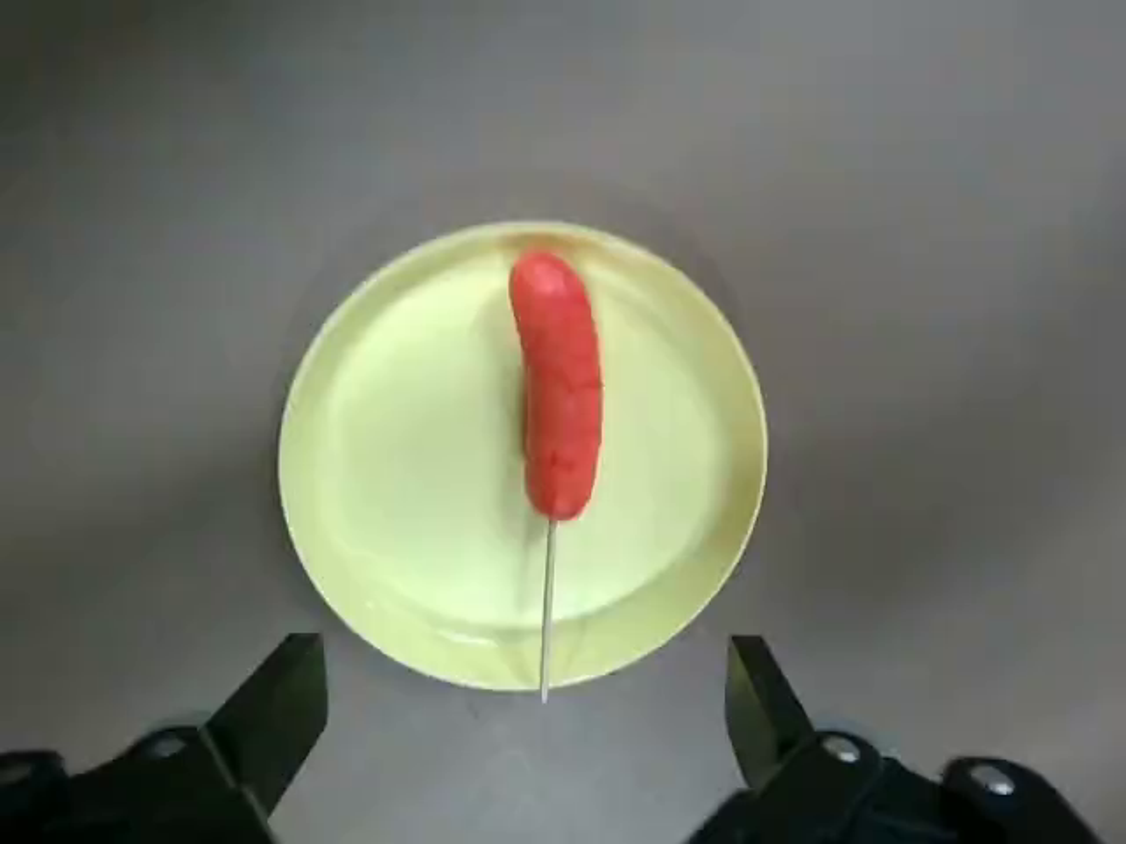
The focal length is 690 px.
the sausage seen at <556, 407> measured length:
9.7 centimetres.
depth to the yellow plate seen at <403, 530>:
27.2 centimetres.
the yellow plate seen at <403, 530> width:
18.4 centimetres.
width (the sausage seen at <556, 407>):
2.7 centimetres.
measured distance the yellow plate seen at <403, 530> to the sausage seen at <556, 407>:
8.4 centimetres.
the sausage seen at <556, 407> camera depth:
23.9 centimetres.
